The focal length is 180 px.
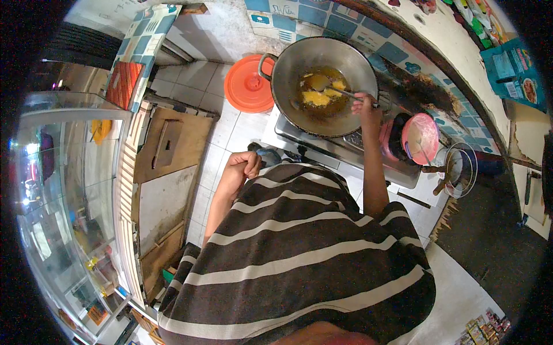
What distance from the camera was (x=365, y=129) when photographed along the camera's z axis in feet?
1.266

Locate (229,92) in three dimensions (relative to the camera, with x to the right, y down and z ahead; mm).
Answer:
(-348, -505, 966)

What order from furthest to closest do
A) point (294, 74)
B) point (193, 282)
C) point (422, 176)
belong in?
point (422, 176) > point (294, 74) > point (193, 282)

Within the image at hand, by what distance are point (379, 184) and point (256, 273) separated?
34.6 cm

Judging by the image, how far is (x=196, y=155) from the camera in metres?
1.143

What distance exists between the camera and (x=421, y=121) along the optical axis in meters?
0.569

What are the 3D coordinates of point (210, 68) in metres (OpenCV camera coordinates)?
(-0.650, -0.909, 1.212)

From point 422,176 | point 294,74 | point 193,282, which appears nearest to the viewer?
point 193,282

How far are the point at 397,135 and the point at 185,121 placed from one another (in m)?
1.072

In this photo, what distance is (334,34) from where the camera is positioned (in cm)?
50.1

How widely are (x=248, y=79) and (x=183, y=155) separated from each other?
0.616 metres

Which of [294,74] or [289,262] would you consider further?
[294,74]

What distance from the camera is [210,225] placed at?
0.351 meters

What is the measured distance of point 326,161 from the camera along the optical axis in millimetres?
830

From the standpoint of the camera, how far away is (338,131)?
645 mm

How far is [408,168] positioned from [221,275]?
0.813 metres

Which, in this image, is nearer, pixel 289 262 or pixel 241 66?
pixel 289 262

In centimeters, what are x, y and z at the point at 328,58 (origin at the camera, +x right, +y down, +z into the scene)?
(15.8, -43.6, 54.5)

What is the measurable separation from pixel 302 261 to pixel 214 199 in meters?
0.230

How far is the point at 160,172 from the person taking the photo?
791mm

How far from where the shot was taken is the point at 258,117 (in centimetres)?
131.0

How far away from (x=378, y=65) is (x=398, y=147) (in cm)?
37.4
